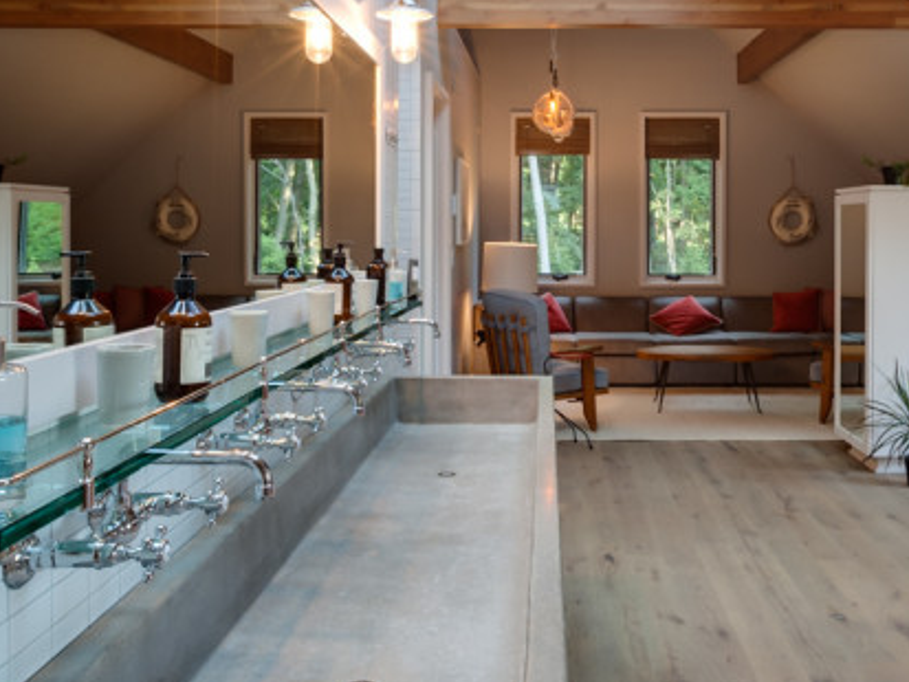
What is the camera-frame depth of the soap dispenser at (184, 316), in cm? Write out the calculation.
Opposite edges: (184, 250), (184, 396)
Physical size parallel to the image plane ~ 20.3 cm
Apparent size = 396 - 250 = 146 px
Focal length ~ 1130 px
Depth = focal length * physical size / apparent size = 1130 * 20.3 / 146 = 157.1 cm
